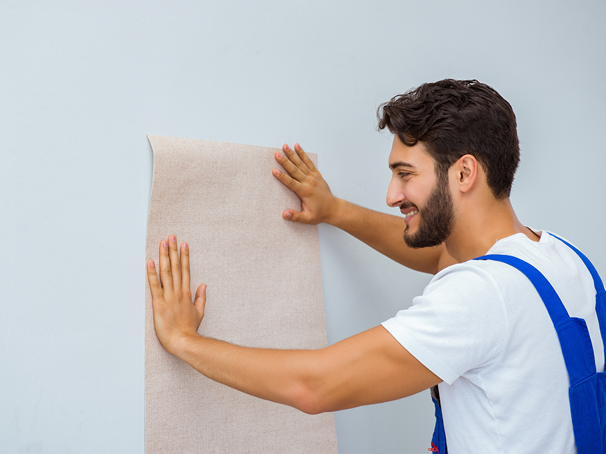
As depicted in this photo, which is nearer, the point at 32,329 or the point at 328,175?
the point at 32,329

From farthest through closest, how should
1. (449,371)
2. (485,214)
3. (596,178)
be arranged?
(596,178)
(485,214)
(449,371)

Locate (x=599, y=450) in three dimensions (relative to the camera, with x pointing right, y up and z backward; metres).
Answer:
(0.58, -0.44, -0.87)

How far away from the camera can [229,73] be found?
1.10 meters

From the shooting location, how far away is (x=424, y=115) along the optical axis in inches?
41.5

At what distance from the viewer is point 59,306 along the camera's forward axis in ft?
2.82

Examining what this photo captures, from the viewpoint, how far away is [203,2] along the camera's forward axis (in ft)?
3.48

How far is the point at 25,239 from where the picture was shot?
0.84 metres

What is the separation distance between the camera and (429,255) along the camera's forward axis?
1.38 m

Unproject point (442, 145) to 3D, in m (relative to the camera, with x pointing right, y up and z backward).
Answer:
(0.33, 0.19, -1.04)

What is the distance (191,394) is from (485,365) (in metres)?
0.62

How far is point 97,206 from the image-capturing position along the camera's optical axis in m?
0.91

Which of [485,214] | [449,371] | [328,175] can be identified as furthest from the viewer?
[328,175]

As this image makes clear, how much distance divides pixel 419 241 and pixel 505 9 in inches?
46.1

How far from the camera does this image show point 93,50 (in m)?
0.92

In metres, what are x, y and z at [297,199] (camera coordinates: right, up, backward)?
(-0.01, 0.07, -1.18)

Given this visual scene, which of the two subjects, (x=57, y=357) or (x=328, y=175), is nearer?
(x=57, y=357)

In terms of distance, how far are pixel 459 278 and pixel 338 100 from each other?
69 centimetres

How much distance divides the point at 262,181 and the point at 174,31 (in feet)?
1.34

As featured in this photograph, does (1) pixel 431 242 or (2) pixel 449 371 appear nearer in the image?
(2) pixel 449 371

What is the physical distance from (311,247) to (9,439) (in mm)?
775

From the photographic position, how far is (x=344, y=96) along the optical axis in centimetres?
130

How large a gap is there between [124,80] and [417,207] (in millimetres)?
741
